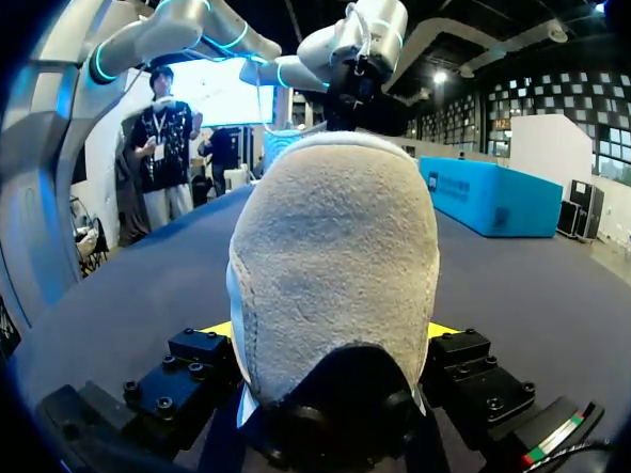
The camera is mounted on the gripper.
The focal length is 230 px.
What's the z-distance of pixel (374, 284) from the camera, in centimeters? Close to 6.0 cm.
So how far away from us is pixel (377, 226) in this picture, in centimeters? Pixel (377, 226) sits about 6.2 cm away.
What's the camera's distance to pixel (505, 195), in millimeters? Roughly 309 mm from the viewpoint.
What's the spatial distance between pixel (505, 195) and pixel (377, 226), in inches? 16.9 in or so.
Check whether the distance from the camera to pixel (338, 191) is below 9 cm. Yes.
